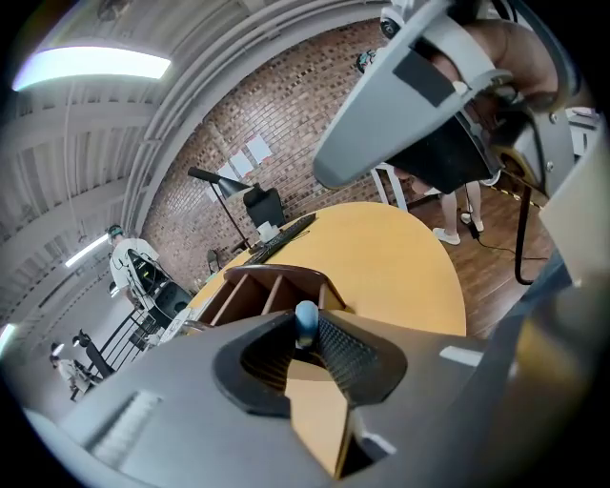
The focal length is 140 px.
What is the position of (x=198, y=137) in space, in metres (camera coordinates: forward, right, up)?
(1.486, -1.502, 1.480)

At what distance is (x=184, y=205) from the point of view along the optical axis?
2057mm

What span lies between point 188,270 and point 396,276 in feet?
13.45

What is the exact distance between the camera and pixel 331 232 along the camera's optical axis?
0.44 meters

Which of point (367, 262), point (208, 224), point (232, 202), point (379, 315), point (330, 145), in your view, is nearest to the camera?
point (330, 145)

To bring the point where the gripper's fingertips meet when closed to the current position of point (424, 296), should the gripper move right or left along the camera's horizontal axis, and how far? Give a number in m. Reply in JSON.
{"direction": "right", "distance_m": 0.138}

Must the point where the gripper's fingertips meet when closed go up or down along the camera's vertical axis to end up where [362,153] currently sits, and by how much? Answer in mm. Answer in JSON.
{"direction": "up", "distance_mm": 95}

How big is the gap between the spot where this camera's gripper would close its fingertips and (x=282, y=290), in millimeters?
69

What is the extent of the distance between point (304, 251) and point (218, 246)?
2.49 meters

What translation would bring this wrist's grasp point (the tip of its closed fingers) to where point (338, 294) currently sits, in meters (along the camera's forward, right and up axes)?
(0.078, 0.038, -0.019)

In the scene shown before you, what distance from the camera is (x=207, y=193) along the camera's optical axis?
1.90 metres

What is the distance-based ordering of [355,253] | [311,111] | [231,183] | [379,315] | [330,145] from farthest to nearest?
1. [311,111]
2. [231,183]
3. [355,253]
4. [379,315]
5. [330,145]

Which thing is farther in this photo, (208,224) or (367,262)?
(208,224)

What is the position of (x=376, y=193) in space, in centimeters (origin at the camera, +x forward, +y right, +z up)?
(158.9, 85.4, 58.4)

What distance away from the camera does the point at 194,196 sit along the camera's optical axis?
1.95m

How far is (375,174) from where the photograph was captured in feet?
4.72

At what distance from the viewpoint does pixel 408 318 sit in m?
0.13

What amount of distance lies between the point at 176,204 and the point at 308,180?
2.42 meters

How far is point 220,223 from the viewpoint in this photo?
6.985 feet

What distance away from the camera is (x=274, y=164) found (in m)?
1.59

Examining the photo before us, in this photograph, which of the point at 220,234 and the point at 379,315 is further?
the point at 220,234

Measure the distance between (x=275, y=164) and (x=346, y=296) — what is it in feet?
5.79

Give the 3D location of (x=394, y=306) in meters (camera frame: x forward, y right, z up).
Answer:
(0.156, 0.112, -0.081)

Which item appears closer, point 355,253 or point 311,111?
point 355,253

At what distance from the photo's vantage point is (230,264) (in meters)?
0.79

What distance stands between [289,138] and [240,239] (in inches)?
64.40

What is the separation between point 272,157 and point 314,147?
509 mm
